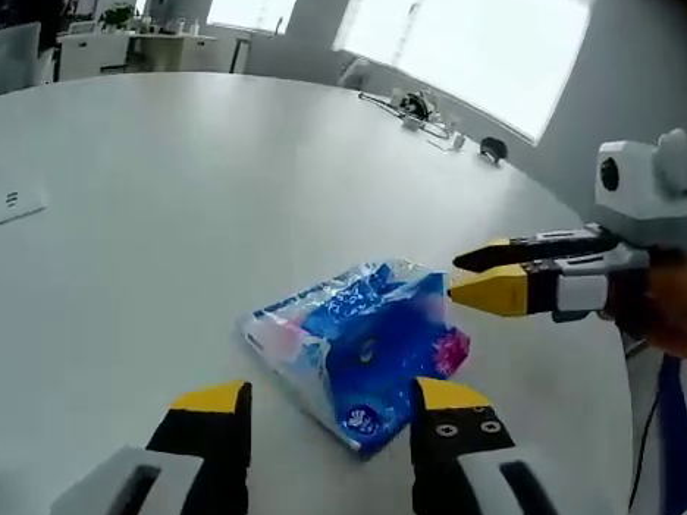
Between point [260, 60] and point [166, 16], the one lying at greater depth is point [166, 16].
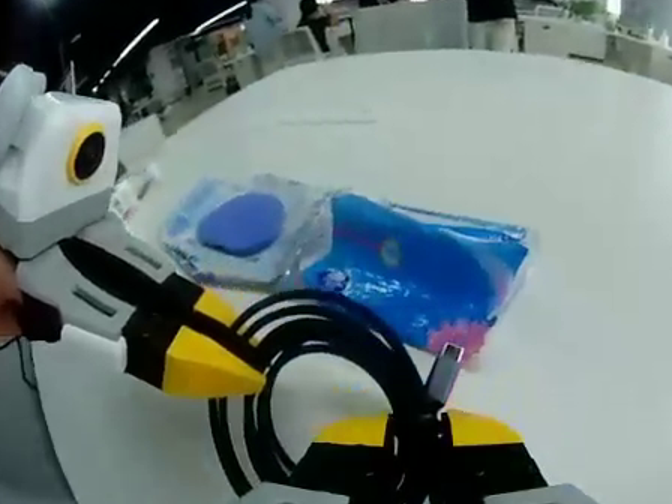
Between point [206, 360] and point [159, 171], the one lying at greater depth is point [159, 171].
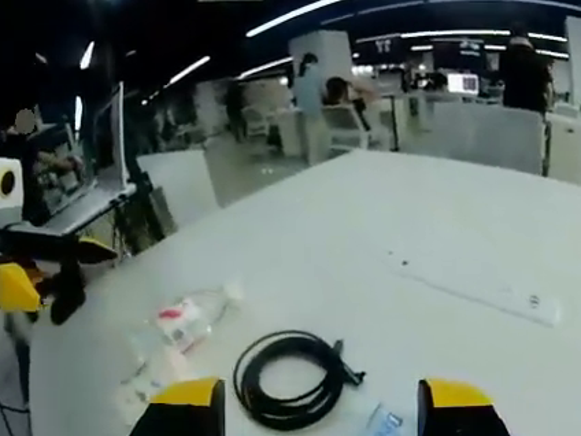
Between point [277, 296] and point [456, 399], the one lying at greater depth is point [277, 296].
